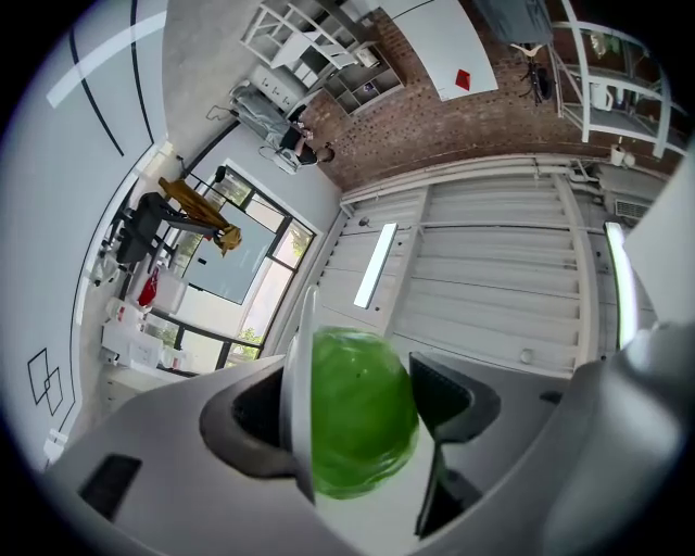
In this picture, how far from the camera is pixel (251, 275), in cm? Looks like 211.4 cm.
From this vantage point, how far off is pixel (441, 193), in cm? Roughly 220.9 cm.
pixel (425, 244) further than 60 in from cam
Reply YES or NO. YES.
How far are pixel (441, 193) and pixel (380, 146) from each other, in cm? 120.1 cm or so.
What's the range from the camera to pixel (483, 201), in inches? Its depth is about 67.5 in.
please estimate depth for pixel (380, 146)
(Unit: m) Approximately 2.116 m.
